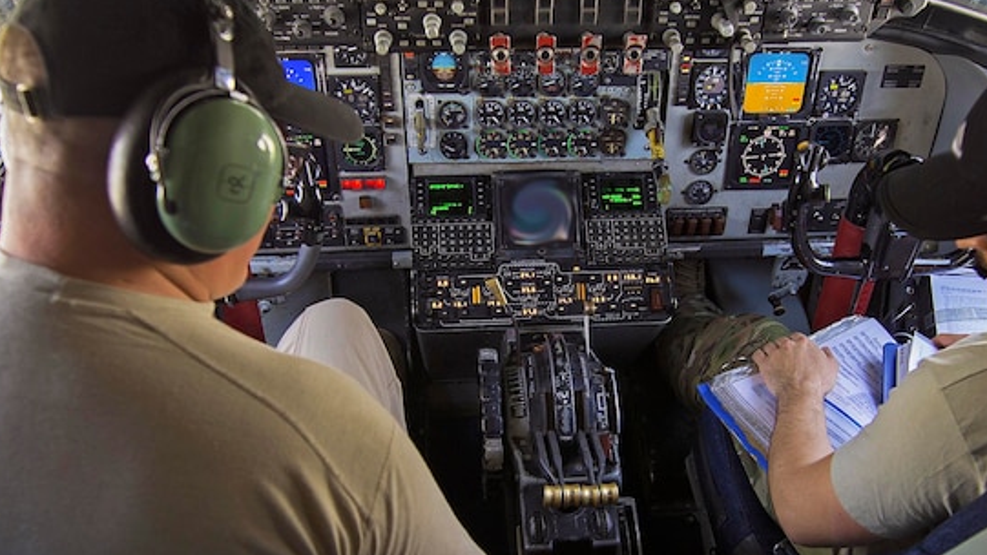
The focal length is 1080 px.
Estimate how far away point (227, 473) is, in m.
0.809
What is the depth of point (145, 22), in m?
0.883
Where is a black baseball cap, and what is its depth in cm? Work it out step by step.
Location: (143, 33)
Endpoints: (15, 4), (358, 112)
Size in the image = sqrt((358 - 15)^2 + (112 - 4)^2) = 360 px
True size: about 29.2 cm
Depth = focal length * true size / size in the image = 1080 * 29.2 / 360 = 87.6 cm
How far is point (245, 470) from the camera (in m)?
0.814
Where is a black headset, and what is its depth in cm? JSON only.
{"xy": [196, 152], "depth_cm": 84.6}
